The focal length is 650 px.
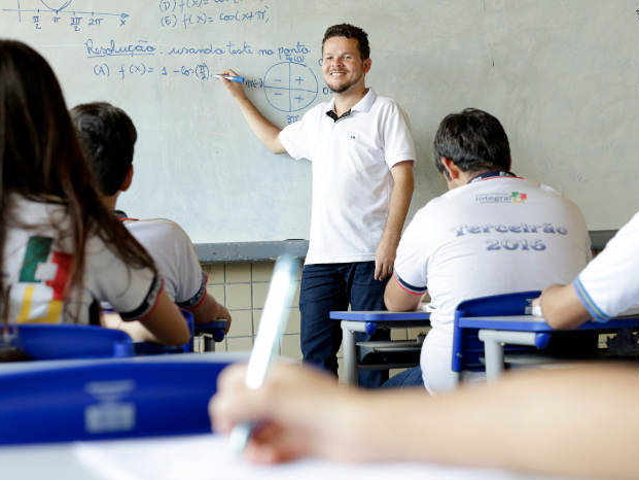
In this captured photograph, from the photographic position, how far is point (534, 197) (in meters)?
2.05

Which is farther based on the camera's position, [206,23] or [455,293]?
[206,23]

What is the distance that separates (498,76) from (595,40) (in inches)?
25.4

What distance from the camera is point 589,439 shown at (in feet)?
1.05

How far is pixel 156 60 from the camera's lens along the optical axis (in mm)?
3438

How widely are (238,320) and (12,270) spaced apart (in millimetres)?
2415

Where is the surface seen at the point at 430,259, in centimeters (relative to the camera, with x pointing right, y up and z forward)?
(36, -6, 214)

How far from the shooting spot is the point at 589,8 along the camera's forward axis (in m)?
3.91

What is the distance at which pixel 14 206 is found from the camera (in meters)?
1.21

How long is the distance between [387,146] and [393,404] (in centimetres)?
291

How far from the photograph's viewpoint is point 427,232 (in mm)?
2123

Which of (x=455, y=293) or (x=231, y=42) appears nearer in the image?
(x=455, y=293)

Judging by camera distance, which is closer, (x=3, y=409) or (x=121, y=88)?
(x=3, y=409)

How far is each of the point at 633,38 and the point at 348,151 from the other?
2016 millimetres

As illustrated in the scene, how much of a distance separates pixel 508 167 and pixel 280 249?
1506 mm

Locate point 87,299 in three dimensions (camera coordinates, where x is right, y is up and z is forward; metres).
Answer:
(-0.47, -0.12, 1.31)

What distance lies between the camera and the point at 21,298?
119cm

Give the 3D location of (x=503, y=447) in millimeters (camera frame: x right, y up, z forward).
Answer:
(92, -103, 327)

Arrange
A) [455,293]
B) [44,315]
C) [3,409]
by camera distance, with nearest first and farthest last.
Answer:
[3,409], [44,315], [455,293]

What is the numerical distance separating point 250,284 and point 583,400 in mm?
3277

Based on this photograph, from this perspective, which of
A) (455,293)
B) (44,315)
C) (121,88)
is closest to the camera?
(44,315)

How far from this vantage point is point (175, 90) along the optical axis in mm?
3463

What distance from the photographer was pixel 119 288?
51.6 inches
